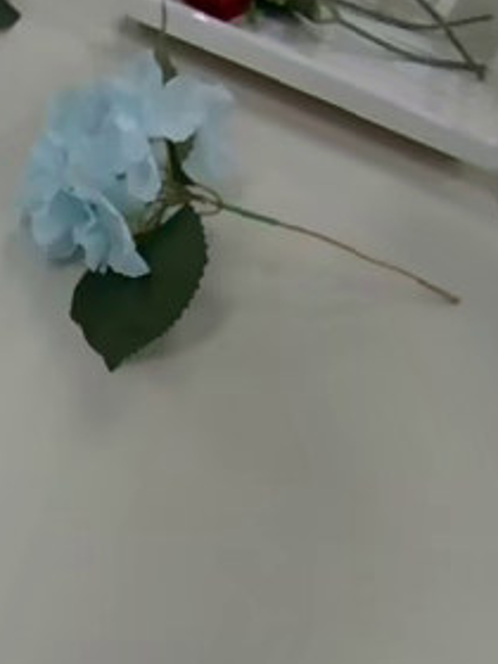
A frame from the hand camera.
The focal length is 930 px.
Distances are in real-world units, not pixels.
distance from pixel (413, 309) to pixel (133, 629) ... 33.6 centimetres.
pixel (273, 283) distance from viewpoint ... 63.3 centimetres.
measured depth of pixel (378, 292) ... 66.4 centimetres.
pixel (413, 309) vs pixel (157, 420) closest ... Pixel (157, 420).
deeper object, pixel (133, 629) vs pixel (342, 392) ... Pixel (342, 392).
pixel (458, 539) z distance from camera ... 52.5 centimetres.
